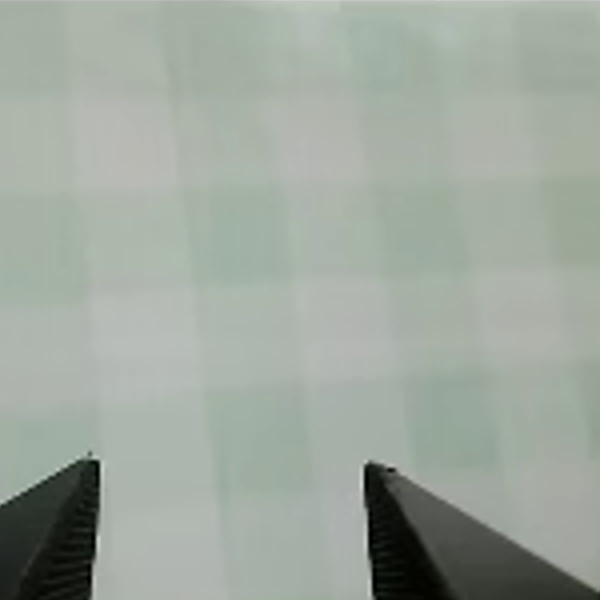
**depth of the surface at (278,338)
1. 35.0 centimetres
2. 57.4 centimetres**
1

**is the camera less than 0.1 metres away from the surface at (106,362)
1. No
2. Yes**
1

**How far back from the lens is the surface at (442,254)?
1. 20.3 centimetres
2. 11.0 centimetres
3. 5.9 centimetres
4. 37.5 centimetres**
4

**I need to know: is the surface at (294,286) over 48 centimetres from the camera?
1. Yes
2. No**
2

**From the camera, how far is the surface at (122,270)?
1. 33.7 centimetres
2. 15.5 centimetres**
1

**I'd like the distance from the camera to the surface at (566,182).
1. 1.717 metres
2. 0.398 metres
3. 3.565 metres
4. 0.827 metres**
2

